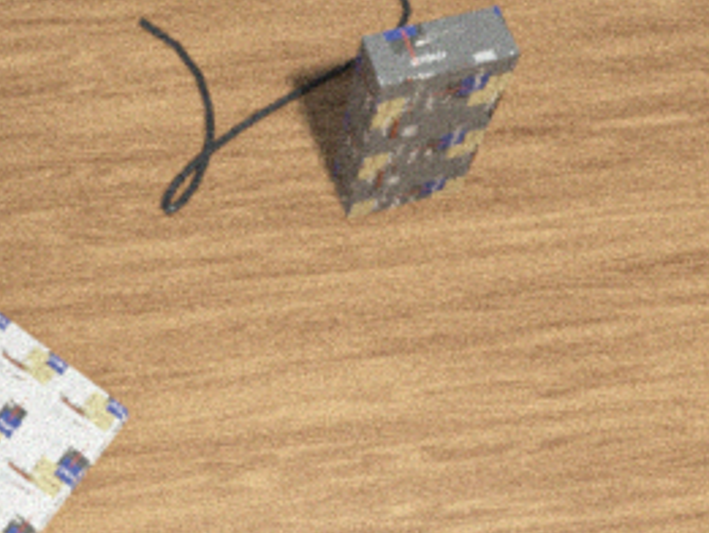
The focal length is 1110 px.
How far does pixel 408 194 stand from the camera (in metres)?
0.798

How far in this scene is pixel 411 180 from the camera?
2.549 ft

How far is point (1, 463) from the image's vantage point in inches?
27.54

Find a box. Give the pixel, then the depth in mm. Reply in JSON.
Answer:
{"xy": [419, 110], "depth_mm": 678}

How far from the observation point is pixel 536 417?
2.518 feet
